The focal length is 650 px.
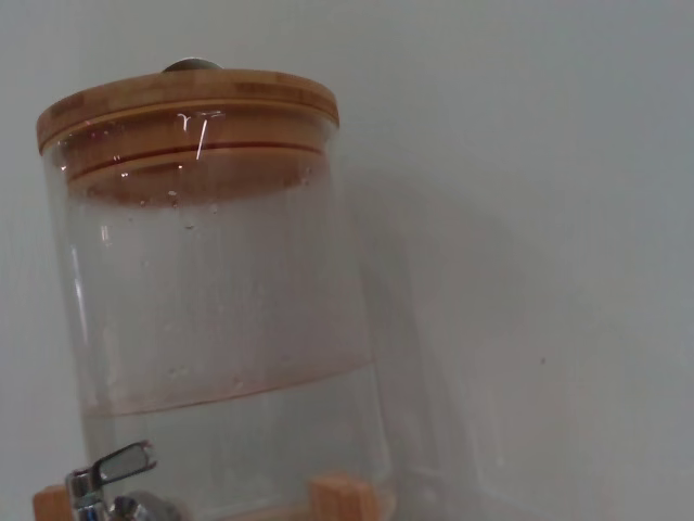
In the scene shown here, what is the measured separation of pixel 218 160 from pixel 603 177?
0.22 m

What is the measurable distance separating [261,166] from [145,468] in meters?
0.14

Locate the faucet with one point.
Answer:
[103,478]

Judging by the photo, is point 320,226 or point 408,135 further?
point 408,135

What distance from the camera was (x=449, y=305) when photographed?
40.5 centimetres

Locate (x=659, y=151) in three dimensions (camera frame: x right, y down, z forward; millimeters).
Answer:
(167, -61, 362)

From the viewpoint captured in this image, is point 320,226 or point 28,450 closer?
point 320,226

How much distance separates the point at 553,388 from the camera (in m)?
0.38

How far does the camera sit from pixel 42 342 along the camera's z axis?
542 mm

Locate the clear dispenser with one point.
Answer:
(217,305)

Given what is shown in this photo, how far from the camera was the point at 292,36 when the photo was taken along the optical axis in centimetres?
44.0

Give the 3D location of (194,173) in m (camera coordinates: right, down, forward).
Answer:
(-0.069, -0.039, 0.285)

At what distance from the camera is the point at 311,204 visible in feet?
1.04

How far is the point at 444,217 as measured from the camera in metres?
0.41

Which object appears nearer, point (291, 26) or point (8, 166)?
point (291, 26)

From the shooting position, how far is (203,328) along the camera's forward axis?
11.41 inches

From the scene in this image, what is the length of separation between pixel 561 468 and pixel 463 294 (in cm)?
11.4

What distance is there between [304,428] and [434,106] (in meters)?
0.21

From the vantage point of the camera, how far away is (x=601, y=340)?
373 millimetres
